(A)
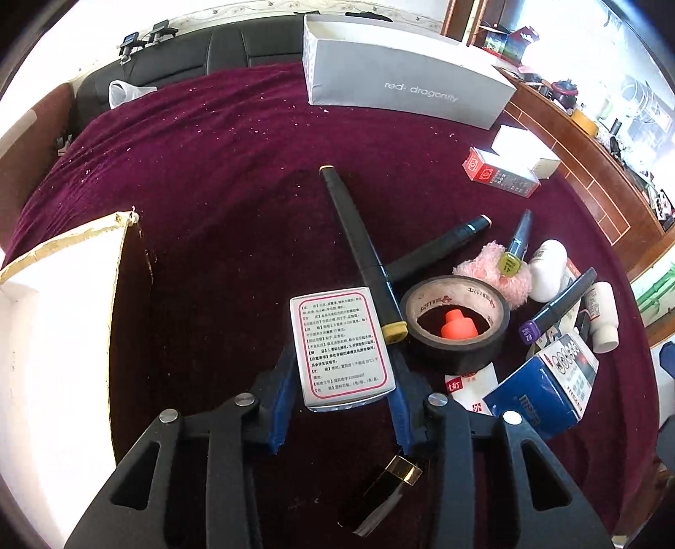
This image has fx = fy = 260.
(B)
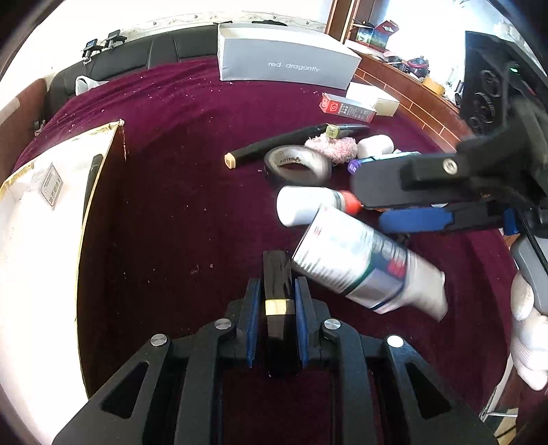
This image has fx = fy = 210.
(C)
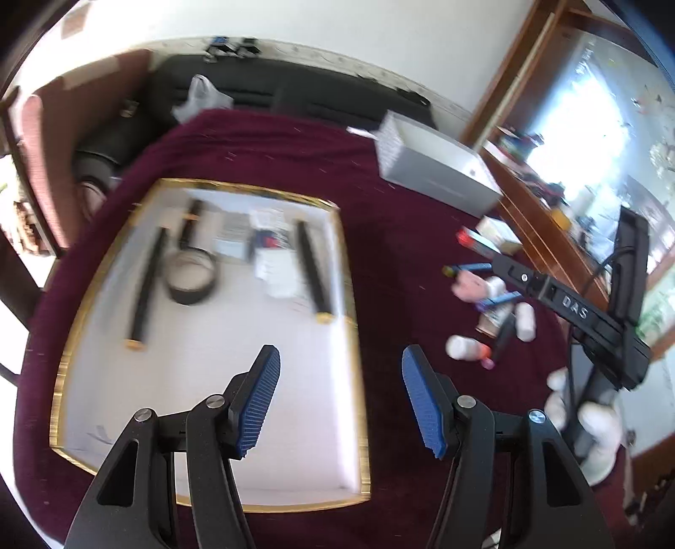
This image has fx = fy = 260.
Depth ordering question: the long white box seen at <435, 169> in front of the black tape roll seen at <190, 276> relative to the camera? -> No.
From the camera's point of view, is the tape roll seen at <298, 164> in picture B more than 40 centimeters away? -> No.
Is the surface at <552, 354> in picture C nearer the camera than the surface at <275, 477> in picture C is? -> No.
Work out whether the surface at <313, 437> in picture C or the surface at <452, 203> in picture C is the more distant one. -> The surface at <452, 203> in picture C.
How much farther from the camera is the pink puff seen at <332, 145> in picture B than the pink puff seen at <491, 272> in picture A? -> 5.2 centimeters.
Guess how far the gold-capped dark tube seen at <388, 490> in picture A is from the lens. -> 9.8 centimeters.
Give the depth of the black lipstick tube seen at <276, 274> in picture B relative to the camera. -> 11.3 centimeters.
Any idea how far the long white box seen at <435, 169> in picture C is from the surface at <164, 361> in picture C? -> 55.1 centimeters.
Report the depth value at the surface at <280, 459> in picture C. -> 16.4 centimeters.
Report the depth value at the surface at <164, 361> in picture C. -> 17.6 centimeters.
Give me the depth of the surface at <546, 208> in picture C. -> 87.2 centimeters.
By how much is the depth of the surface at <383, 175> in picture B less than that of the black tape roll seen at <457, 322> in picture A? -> 6.0 centimeters.
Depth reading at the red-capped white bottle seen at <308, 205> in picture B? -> 14.0 centimeters.
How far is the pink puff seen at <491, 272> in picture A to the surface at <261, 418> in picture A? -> 14.3 centimeters.
